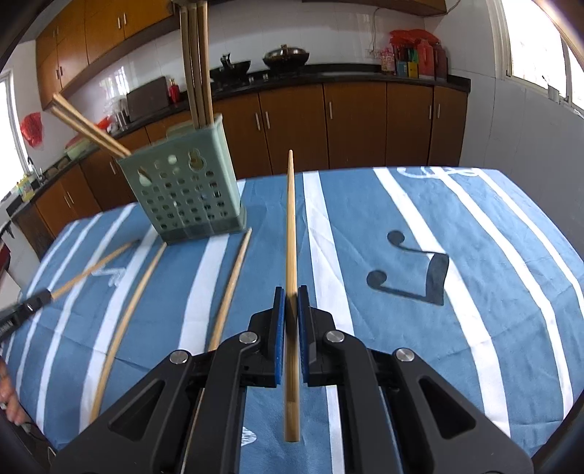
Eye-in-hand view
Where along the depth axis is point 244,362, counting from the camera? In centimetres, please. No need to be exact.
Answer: 7
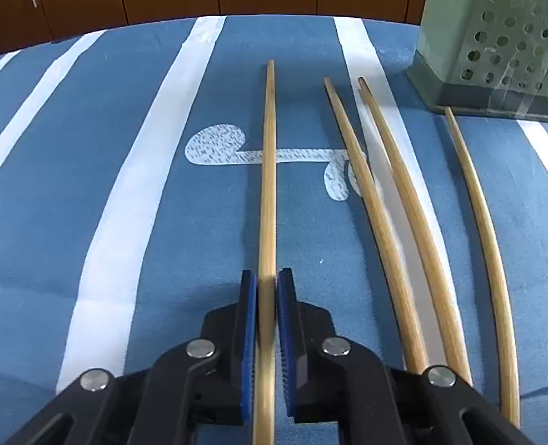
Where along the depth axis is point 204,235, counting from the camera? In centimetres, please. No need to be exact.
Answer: 15
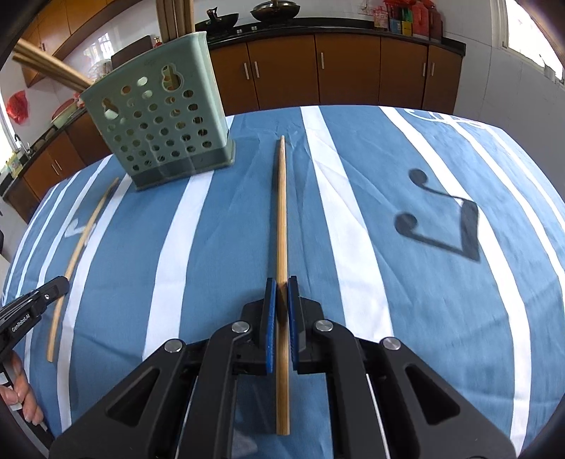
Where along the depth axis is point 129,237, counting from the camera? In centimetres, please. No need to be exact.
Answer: 18
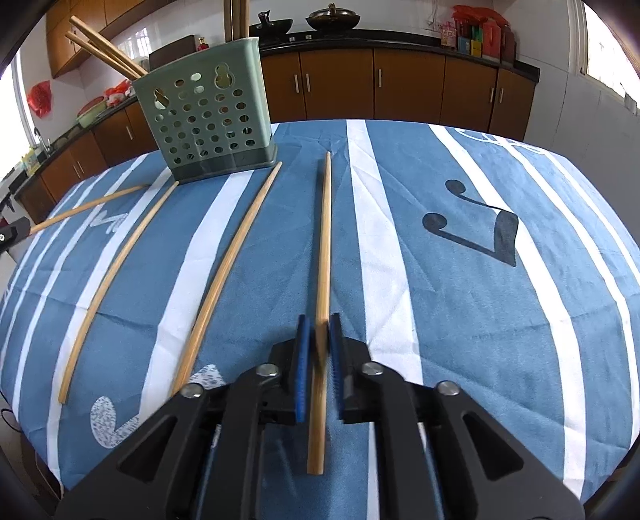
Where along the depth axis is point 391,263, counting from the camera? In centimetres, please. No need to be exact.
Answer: 16
